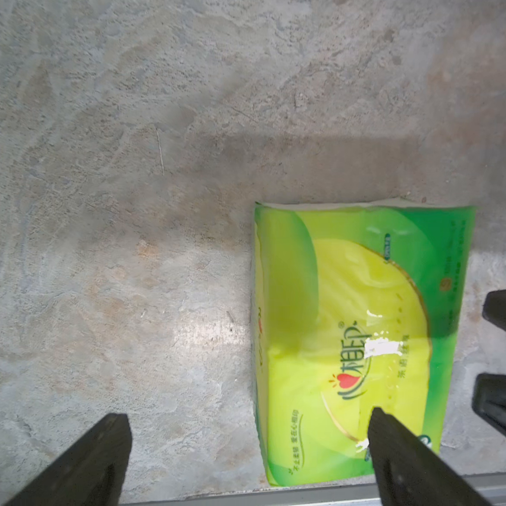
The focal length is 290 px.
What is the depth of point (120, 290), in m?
0.18
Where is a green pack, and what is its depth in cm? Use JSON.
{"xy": [361, 270], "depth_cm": 12.3}
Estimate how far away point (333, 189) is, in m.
0.18
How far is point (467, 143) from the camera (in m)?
0.18
